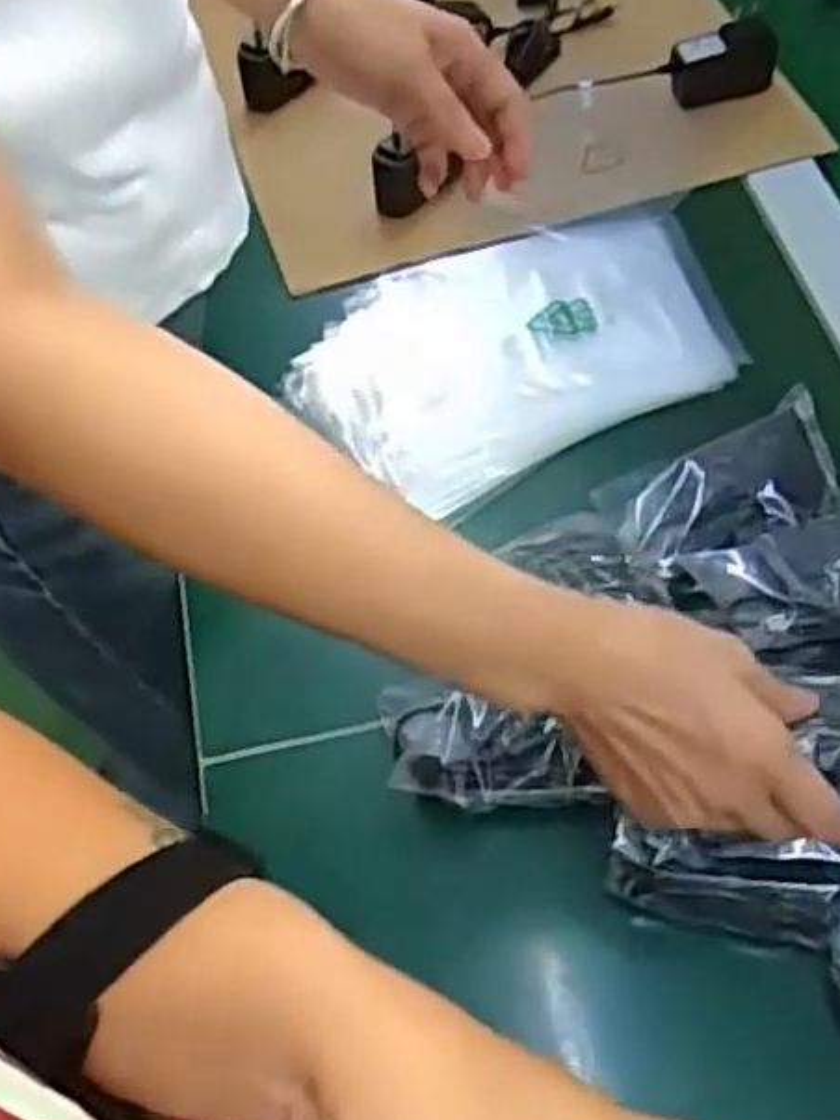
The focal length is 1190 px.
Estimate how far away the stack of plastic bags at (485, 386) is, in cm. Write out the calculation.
Edge pixels: (297, 417), (678, 226)
Real span ≈ 26.2 cm
Span in pixels = √((678 − 297)² + (417 − 226)²) = 426 px
Depth = focal length × real span / span in pixels = 1190 × 26.2 / 426 = 73.2 cm
